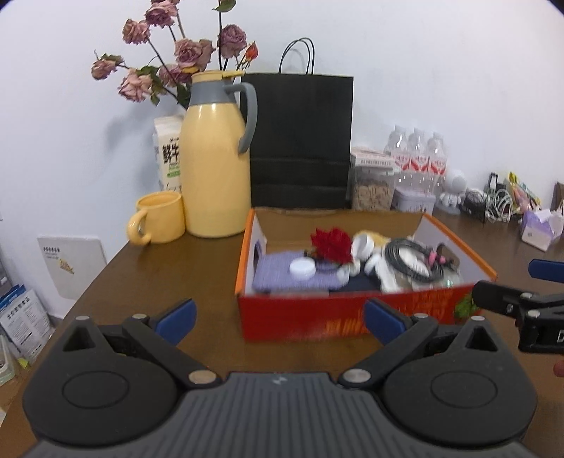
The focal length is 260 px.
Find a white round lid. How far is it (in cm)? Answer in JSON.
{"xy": [302, 268], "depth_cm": 30.9}
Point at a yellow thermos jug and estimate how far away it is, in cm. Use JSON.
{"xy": [215, 158], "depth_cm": 44.3}
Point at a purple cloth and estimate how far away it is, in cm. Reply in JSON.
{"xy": [282, 278], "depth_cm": 30.4}
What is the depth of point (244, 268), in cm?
28.6
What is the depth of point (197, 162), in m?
0.444
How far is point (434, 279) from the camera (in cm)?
29.0
